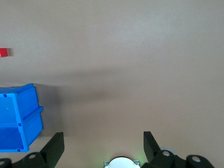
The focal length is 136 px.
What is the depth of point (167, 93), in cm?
60.2
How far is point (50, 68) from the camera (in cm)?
59.8
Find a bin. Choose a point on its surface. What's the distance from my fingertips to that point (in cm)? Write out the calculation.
Where the fingertips would meet: pixel (103, 133), depth: about 16.4 cm
Bin: pixel (21, 115), depth: about 50.4 cm
Forward = object depth - fingertip depth = 50.4 - 16.4 = 34.0 cm
Right of the fingertips: about -33.3 cm
Down from the fingertips: about 5.7 cm
Straight-line distance = sqrt(forward^2 + right^2 + down^2) = sqrt(34.0^2 + (-33.3)^2 + 5.7^2) = 47.9 cm
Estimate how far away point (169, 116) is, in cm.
62.9
